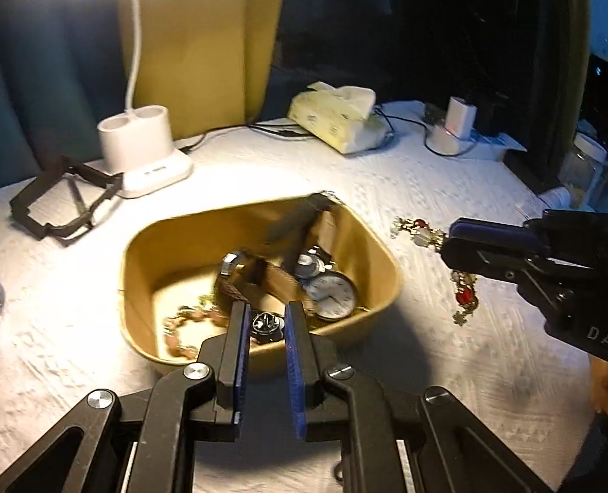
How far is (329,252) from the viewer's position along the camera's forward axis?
0.24 meters

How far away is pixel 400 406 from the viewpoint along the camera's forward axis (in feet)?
0.24

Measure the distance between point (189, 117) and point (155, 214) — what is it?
192 millimetres

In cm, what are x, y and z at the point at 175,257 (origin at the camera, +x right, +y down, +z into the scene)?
(-9.5, 0.9, 22.3)

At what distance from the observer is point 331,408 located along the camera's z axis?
73 mm

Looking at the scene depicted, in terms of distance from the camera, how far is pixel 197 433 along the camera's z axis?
0.216 ft

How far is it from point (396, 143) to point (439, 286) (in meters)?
0.29

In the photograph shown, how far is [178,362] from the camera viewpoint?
12.9 cm

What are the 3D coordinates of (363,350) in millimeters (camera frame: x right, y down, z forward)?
(42, 71, 208)

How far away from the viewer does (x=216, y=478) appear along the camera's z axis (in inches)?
5.26

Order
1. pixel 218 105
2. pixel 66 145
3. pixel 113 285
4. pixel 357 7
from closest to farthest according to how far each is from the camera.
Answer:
pixel 113 285 → pixel 66 145 → pixel 218 105 → pixel 357 7

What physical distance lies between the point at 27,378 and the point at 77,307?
74 millimetres

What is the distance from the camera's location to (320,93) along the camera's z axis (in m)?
0.42

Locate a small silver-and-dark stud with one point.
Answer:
(266, 327)

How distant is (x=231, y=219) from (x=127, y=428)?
180 millimetres

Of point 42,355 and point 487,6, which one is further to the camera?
point 487,6

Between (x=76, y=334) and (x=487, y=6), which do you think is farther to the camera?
(x=487, y=6)

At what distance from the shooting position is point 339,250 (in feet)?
0.81
